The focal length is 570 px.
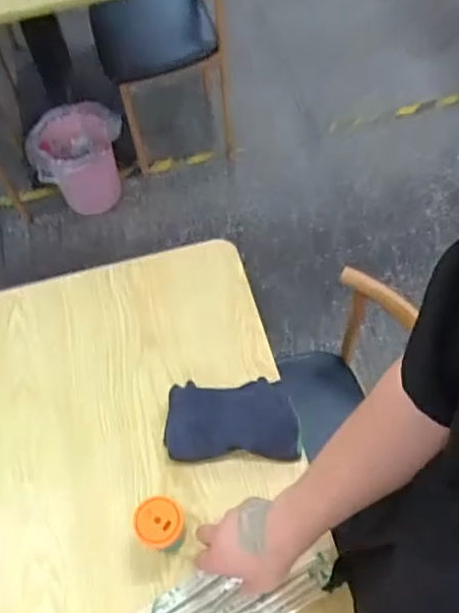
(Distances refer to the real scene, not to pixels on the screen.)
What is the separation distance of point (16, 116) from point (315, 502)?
1.72 meters

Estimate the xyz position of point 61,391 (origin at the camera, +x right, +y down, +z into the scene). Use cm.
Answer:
(-24.2, 12.4, 81.5)

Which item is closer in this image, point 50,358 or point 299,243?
point 50,358

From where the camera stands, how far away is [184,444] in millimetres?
725

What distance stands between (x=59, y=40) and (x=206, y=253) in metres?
1.22

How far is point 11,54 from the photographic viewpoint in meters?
1.83

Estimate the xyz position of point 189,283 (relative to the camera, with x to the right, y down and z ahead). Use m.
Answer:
(-0.064, -0.035, 0.926)

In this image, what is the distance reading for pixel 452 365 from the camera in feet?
1.16

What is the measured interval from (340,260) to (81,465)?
1.18m

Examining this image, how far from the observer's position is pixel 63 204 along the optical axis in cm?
177.5

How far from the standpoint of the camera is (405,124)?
195.4cm

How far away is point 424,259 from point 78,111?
3.542ft

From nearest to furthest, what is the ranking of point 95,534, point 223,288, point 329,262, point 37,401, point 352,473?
point 352,473
point 95,534
point 37,401
point 223,288
point 329,262

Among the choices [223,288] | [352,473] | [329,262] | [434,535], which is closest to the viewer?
[434,535]

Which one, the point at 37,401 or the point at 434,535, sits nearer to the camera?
the point at 434,535

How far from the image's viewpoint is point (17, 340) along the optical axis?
0.86 metres

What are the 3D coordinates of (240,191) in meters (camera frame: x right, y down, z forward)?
(0.033, -0.349, 1.833)

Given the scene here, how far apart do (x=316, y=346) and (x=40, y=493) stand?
1052mm

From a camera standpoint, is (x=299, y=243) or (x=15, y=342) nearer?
(x=15, y=342)

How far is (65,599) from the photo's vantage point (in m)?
0.65

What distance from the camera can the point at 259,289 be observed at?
1674mm

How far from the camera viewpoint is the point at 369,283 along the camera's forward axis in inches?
37.47

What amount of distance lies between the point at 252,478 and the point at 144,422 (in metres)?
0.18
